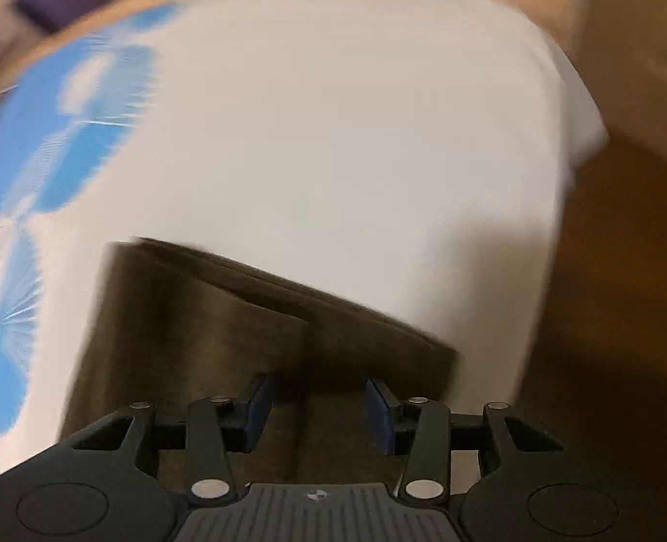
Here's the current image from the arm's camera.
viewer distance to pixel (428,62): 22.4 cm
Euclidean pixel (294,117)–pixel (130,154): 17.9 cm
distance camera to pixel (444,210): 19.3 cm
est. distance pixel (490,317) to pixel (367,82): 17.8 cm
